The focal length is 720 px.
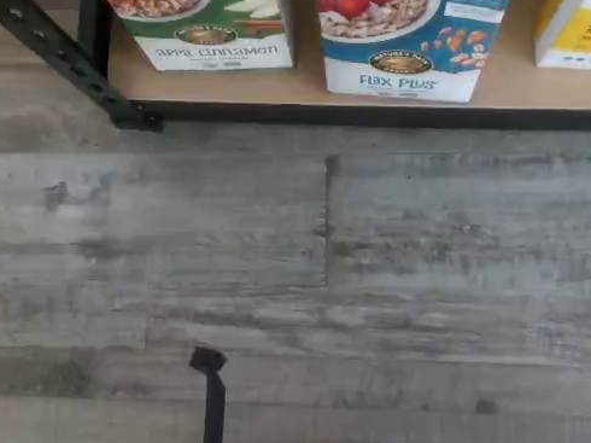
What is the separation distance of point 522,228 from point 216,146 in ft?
1.031

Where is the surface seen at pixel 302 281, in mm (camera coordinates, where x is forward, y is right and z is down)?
(716, 7, 60)

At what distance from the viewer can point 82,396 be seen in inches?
28.59

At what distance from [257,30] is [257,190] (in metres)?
0.193

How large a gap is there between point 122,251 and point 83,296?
0.059 m

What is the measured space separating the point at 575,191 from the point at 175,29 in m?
0.401

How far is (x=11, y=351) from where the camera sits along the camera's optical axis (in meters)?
0.740

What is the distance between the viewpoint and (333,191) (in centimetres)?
72.5

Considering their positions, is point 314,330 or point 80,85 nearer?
point 80,85

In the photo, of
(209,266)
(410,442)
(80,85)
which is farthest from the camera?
(209,266)

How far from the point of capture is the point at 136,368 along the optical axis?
28.49 inches

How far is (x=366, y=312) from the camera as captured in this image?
0.704m

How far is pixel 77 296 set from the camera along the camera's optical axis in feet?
2.429

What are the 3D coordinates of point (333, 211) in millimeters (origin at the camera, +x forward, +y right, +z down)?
(722, 38, -10)

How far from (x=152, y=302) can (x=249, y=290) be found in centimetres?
9.9

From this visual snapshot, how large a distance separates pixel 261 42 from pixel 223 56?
43 millimetres

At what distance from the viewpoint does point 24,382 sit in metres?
0.735

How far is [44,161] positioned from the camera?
2.505 ft

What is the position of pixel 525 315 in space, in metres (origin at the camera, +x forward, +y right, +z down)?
(0.687, 0.219, 0.090)

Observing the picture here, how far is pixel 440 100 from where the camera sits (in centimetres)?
63.4

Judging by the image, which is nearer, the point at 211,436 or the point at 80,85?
the point at 80,85

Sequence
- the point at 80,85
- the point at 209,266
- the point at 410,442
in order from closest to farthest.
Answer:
1. the point at 80,85
2. the point at 410,442
3. the point at 209,266
